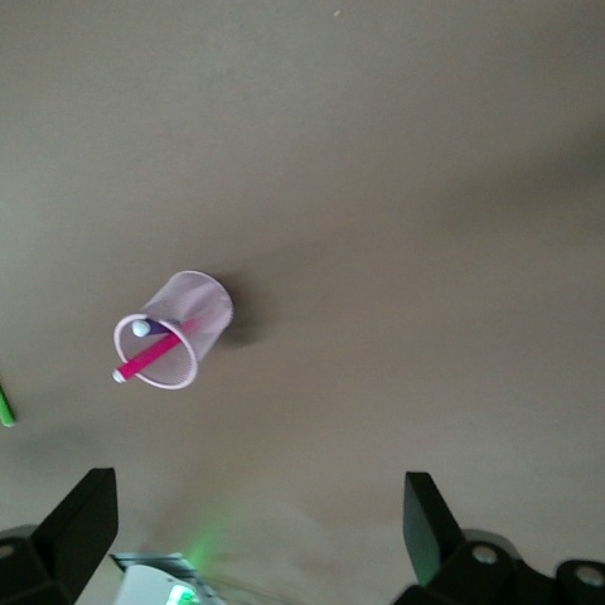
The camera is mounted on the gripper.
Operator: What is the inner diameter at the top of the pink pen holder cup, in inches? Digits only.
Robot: 3.1
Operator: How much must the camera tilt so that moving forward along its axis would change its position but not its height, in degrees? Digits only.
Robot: 54
